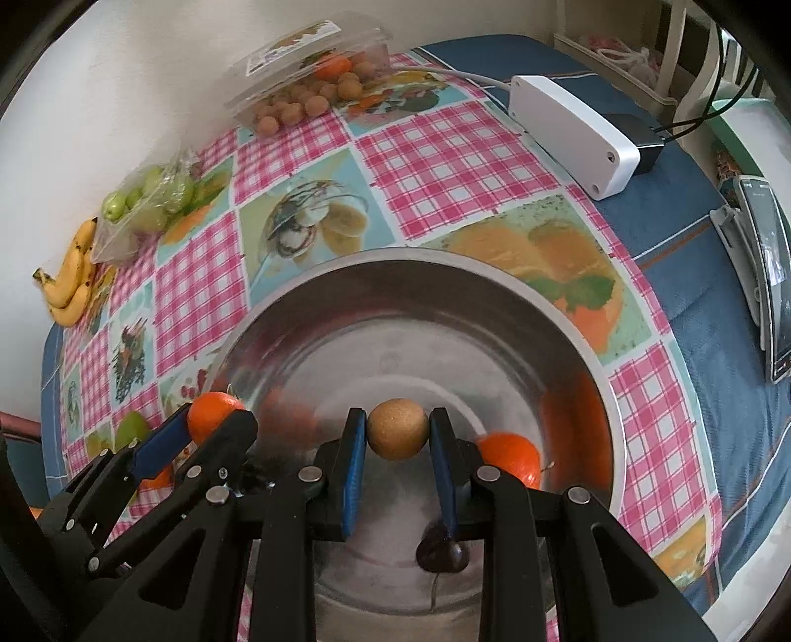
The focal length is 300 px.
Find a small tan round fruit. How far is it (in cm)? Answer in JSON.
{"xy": [398, 428], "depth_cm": 10.8}
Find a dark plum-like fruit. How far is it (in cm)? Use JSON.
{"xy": [443, 553], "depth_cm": 11.8}
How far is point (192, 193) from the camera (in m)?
0.26
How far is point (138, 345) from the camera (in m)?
0.23
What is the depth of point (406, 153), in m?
0.21
